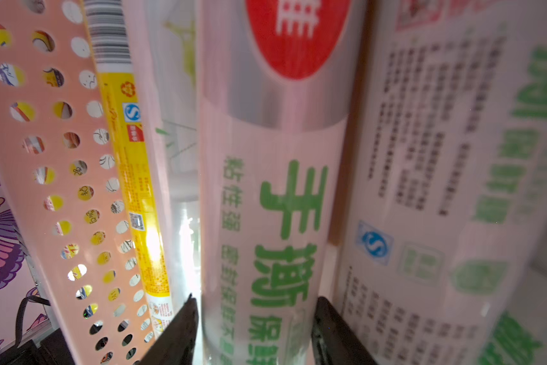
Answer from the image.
Estimate the gripper-frame move that brings the fingertips to the plastic wrap roll at <460, 168>. Reply in plain English. Answer: Head 45 millimetres to the right, 70 millimetres up and 17 millimetres back.
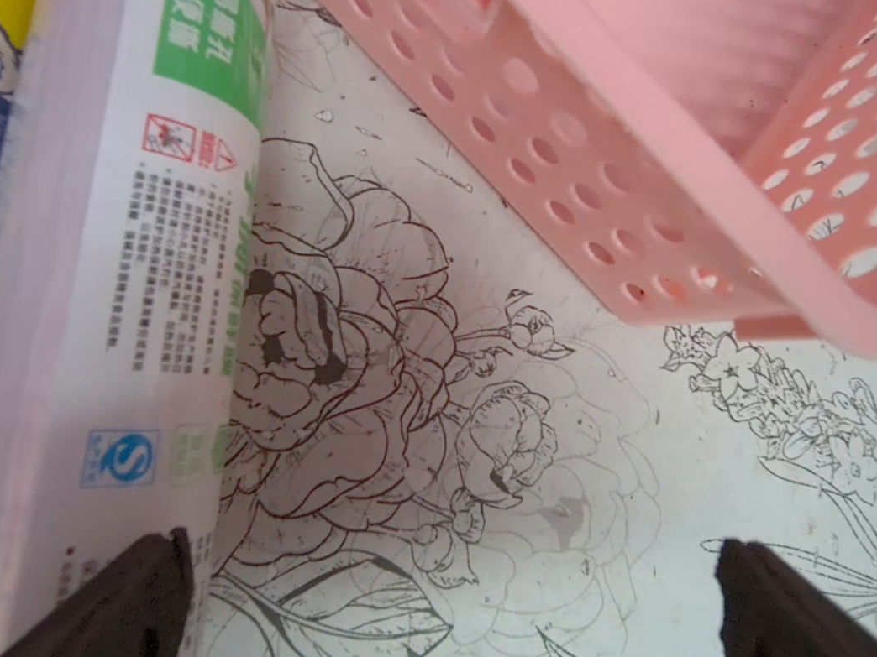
Estimate the gripper-frame move that brings the fingertips to the white roll at <75, 461>. Reply in plain English. Answer: Head 64 millimetres to the left, 16 millimetres up and 7 millimetres forward.
